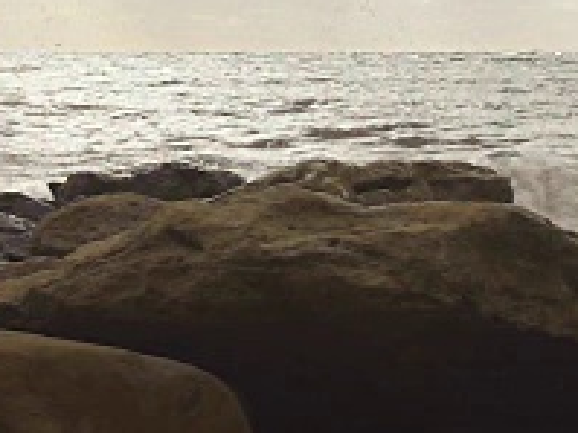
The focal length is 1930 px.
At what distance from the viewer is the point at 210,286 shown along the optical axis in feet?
18.4

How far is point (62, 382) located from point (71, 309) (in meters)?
0.62

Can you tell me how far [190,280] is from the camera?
18.5ft

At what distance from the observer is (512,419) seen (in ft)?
20.5

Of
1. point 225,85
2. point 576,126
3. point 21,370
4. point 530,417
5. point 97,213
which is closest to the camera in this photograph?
point 21,370

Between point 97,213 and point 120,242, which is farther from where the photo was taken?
point 97,213

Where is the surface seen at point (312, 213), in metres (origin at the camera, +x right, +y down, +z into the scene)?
(0.07, -0.01, 5.90)

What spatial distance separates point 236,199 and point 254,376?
551 mm

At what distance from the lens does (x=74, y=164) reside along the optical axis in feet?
90.3

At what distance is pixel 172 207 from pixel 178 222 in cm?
17

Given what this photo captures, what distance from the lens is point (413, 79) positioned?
6503 centimetres

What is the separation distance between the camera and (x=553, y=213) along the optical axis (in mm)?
19331

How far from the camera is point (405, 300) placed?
561 cm

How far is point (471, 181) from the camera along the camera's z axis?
34.1ft

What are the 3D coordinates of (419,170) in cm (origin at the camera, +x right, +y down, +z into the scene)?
(69, -25, 1046)

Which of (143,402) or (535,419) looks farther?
(535,419)

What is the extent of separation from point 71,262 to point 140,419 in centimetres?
87

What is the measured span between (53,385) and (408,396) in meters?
1.33

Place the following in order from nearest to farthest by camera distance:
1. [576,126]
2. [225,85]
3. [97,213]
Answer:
[97,213]
[576,126]
[225,85]

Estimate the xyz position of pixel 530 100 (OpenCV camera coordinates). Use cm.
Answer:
(552, -268, 4529)

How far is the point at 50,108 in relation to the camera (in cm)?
4557

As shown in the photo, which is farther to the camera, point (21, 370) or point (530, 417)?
point (530, 417)

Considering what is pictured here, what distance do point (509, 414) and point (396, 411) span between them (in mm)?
376
